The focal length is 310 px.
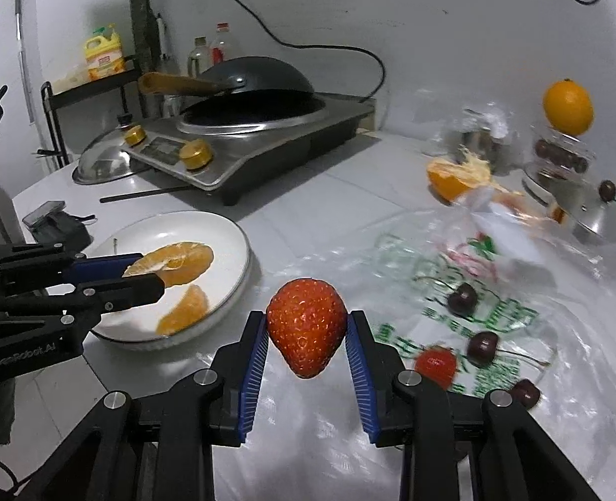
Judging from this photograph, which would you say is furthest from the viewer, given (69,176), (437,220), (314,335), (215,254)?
(69,176)

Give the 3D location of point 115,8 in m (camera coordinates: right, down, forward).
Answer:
(-0.744, -0.920, 0.728)

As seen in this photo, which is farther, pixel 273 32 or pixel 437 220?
pixel 273 32

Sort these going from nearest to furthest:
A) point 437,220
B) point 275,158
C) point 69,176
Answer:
1. point 437,220
2. point 275,158
3. point 69,176

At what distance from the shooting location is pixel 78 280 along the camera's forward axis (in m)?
0.154

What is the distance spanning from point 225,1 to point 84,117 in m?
0.744

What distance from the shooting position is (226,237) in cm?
31.2

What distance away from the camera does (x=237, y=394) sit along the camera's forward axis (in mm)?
75

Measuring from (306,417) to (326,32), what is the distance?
75.5 centimetres

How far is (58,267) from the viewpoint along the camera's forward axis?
0.149m

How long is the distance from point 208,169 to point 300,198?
13.5 centimetres

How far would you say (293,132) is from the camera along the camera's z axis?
0.410m

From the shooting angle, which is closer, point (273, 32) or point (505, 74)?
point (505, 74)

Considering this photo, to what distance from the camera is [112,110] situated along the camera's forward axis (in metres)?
1.007

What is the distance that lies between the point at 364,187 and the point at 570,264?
31.6 cm

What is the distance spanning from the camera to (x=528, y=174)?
439 mm

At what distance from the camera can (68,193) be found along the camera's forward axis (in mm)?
494

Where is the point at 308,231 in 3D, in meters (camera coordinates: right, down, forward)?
(0.000, -0.023, 0.362)

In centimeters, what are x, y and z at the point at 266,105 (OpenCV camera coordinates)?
(-7.2, -25.2, 49.4)

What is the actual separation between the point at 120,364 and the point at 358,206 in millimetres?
333

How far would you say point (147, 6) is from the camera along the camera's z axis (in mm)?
764

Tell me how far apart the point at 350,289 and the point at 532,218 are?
0.169 m
